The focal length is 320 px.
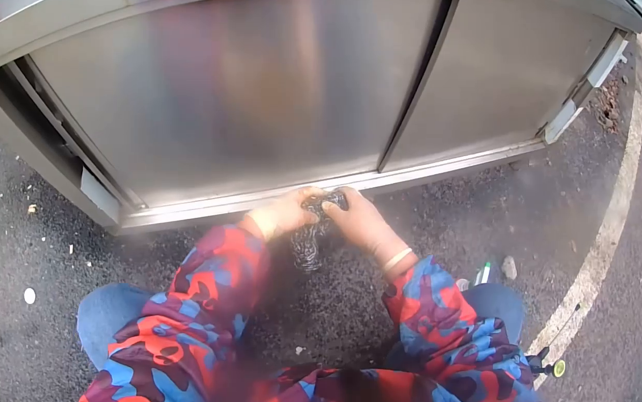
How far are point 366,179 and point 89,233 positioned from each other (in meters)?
0.916

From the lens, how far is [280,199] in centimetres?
49.2

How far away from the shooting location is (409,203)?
1016mm

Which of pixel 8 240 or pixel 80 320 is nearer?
pixel 80 320

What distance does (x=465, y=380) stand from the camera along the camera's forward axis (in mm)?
272

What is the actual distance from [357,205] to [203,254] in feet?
0.799

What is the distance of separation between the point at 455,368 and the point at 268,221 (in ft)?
1.095

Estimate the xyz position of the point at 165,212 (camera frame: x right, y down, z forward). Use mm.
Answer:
(-389, 36, 731)

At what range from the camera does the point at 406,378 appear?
9.93 inches

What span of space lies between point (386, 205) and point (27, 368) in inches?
53.76

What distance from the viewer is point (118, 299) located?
1.188 feet

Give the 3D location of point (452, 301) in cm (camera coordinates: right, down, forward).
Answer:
(17.7, 13.4, 37.9)

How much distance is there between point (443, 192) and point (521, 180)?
0.410 metres

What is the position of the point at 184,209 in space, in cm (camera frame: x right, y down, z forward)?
(-33.6, 2.5, 73.7)

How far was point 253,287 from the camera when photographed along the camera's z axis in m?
0.397

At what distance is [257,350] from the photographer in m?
0.780

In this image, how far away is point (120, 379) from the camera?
0.216m

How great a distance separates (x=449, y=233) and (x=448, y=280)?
62.9cm

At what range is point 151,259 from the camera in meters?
0.857
